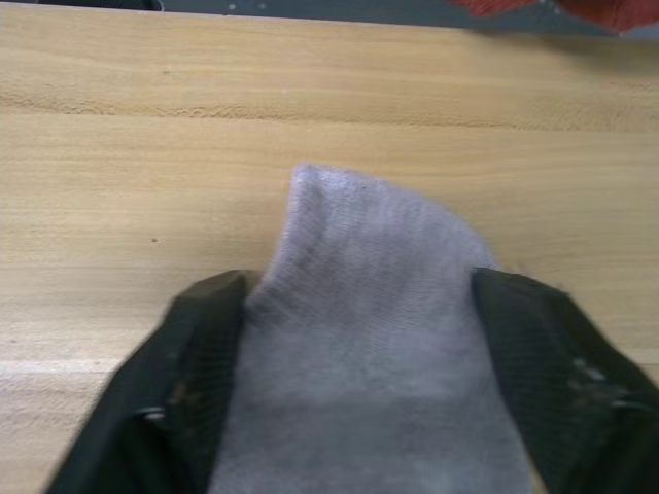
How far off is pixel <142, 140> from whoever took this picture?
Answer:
12.0 cm
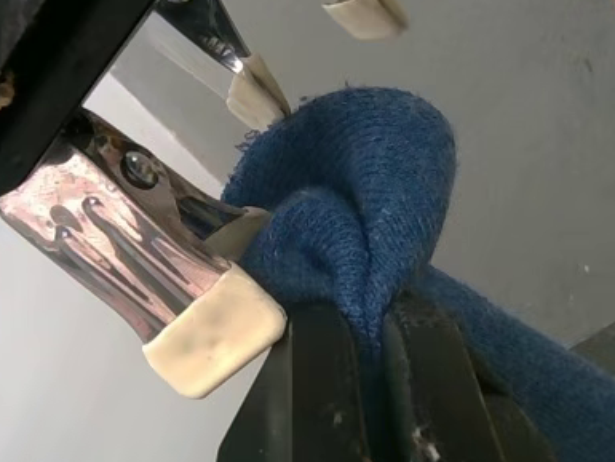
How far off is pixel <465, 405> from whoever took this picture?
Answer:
6.7 cm
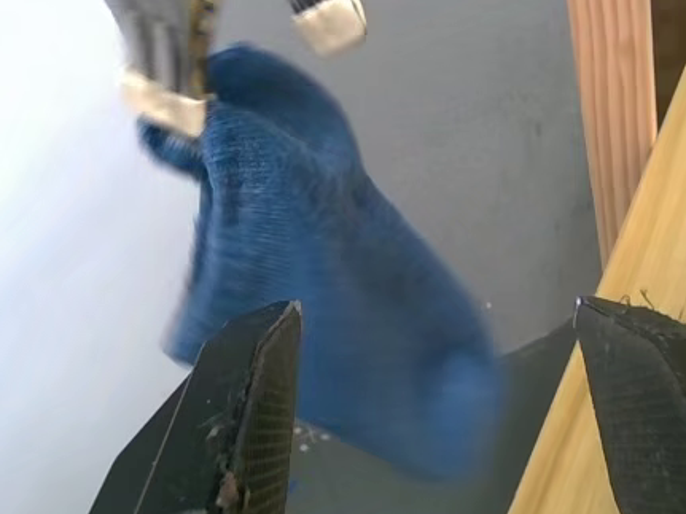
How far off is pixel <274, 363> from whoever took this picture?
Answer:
8.1 cm
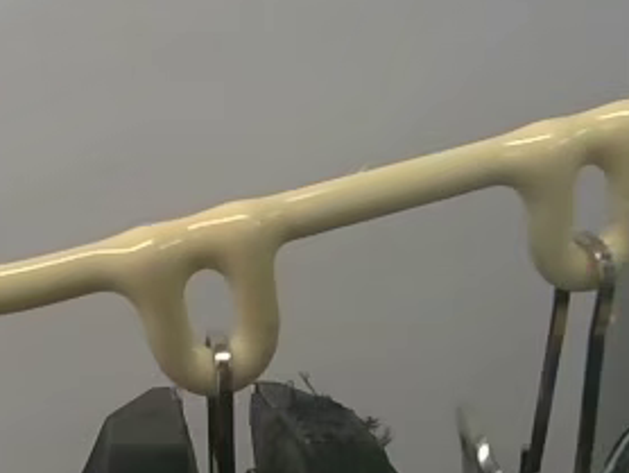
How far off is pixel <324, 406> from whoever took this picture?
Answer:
9.2 cm
